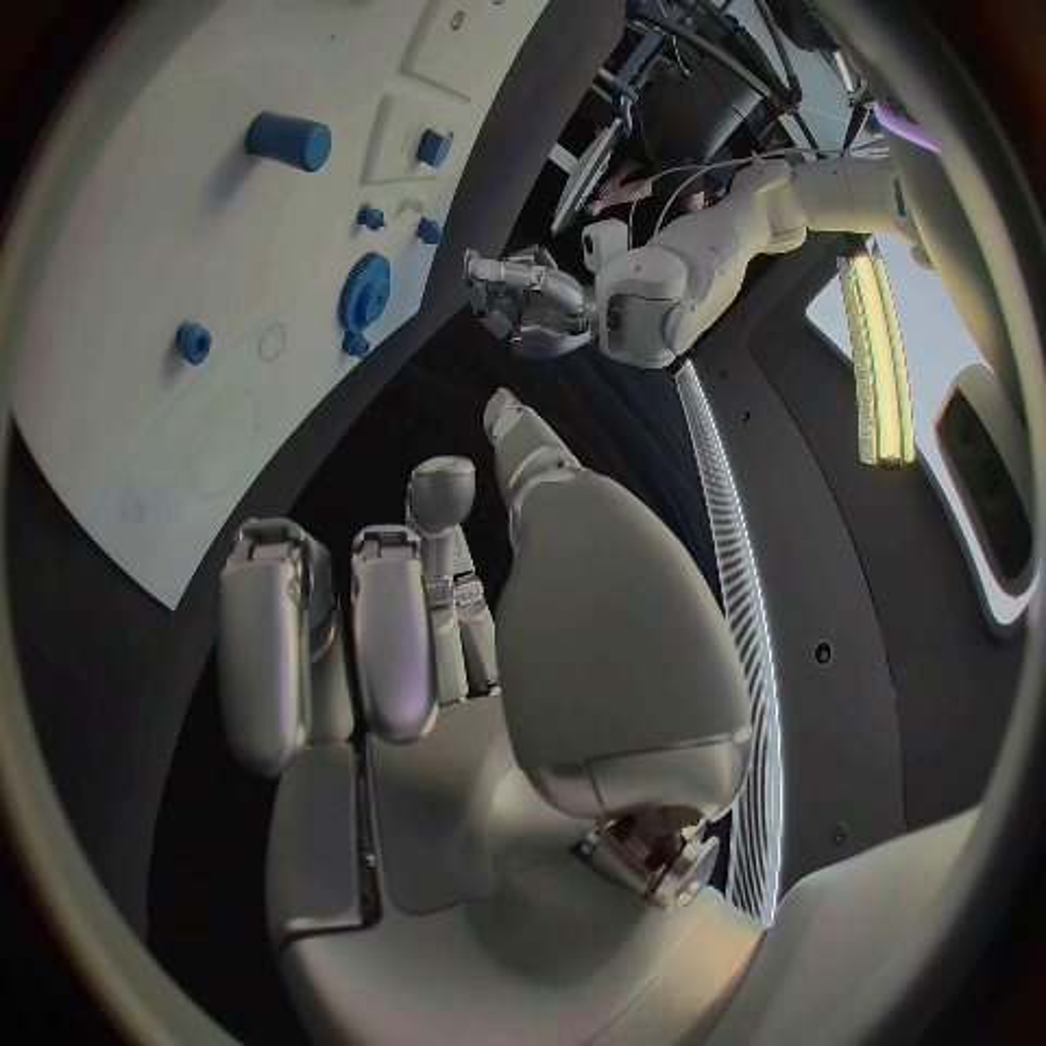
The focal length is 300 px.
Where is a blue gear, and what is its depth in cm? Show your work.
Pixel: (365, 295)
Opposite edges: (346, 332), (383, 258)
Apparent span = √((383 − 346)² + (332 − 258)²) = 83 px
Physical span ≈ 6.1 cm
Depth = focal length × physical span / apparent span = 300 × 6.1 / 83 = 22.0 cm
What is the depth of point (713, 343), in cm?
248.9
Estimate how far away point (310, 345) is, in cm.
18.6
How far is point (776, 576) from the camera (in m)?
1.198
